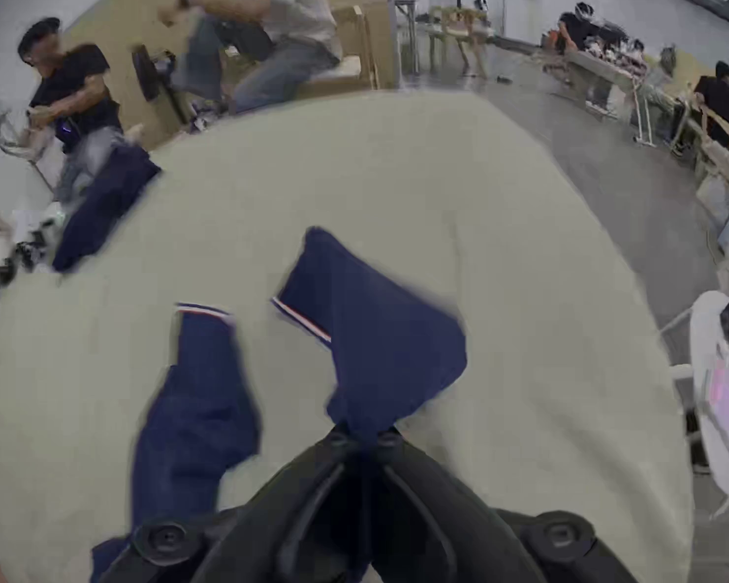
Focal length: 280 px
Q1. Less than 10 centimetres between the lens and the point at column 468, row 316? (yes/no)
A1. no

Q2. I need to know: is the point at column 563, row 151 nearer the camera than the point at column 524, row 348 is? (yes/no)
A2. no

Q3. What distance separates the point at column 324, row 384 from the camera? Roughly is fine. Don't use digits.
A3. twenty centimetres

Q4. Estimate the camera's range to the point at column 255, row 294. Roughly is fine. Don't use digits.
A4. twenty-five centimetres

